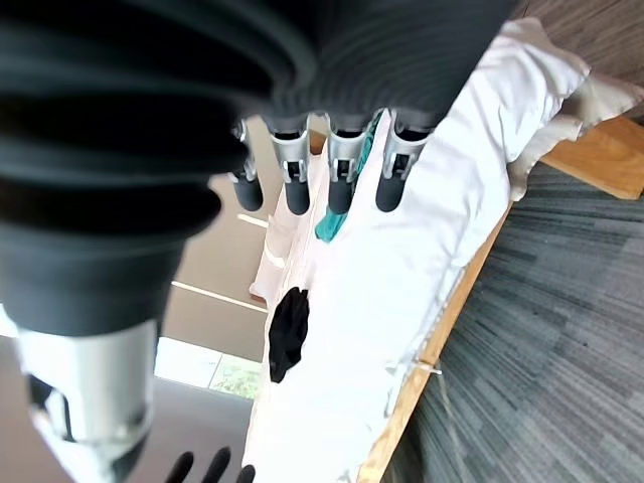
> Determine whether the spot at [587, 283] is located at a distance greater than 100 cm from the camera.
no
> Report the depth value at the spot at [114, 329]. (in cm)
Depth: 6.8 cm.
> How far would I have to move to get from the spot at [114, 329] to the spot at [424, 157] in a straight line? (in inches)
Roughly 20.9 in in a straight line.
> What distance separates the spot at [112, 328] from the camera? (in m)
The depth is 0.067 m.
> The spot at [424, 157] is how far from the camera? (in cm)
Approximately 51.2 cm.
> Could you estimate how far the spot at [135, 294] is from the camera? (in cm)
Roughly 6.7 cm from the viewpoint.
